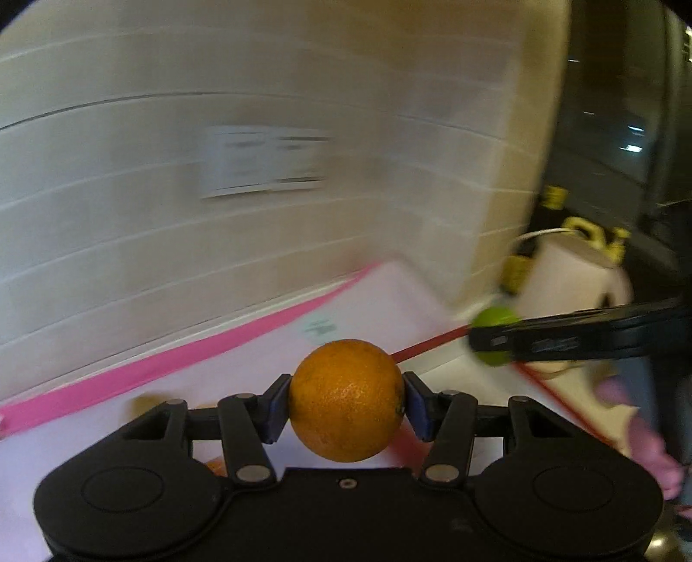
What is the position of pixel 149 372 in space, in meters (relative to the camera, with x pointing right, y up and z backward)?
(-0.251, -0.090, -0.346)

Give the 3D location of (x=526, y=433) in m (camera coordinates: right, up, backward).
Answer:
(0.047, -0.034, -0.069)

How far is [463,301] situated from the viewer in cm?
55.7

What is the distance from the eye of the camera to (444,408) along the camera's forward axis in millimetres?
108

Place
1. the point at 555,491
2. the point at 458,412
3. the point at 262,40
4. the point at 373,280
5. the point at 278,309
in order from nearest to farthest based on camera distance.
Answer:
the point at 555,491, the point at 458,412, the point at 262,40, the point at 278,309, the point at 373,280

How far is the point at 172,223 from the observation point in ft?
1.084

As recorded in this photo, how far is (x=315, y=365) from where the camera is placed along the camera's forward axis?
130 mm

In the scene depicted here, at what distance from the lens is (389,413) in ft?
0.405

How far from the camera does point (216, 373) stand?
14.96 inches

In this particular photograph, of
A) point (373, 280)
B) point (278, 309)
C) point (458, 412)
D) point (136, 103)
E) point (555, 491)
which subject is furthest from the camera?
point (373, 280)

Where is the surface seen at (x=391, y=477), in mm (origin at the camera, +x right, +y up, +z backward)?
(9, -37, -59)

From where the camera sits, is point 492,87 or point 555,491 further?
point 492,87

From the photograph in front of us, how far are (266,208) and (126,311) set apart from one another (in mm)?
232

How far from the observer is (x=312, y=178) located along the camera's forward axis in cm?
44.2

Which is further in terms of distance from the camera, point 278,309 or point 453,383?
point 278,309

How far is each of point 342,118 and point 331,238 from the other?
202mm

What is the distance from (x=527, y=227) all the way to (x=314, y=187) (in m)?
0.481

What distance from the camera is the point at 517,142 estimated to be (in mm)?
417

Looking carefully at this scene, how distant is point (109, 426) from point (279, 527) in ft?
1.167

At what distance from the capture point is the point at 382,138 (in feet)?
1.617

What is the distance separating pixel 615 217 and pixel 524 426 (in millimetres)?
698

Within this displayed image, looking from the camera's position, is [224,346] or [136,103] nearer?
[136,103]

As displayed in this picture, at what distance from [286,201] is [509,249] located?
1.530 feet
